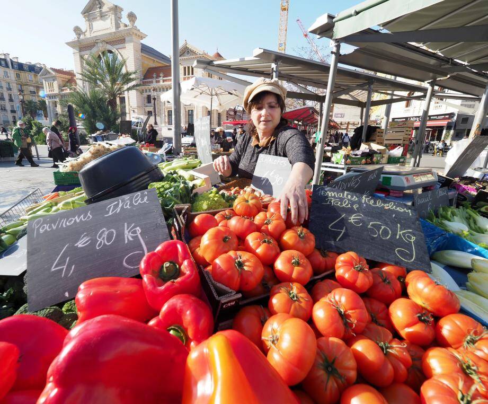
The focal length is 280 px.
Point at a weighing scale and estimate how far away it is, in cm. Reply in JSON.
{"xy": [401, 176], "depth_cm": 104.6}
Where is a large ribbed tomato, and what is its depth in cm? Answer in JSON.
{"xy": [290, 347], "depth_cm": 39.3}
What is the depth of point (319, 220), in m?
0.635
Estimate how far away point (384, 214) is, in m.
0.617
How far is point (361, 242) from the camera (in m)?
0.597
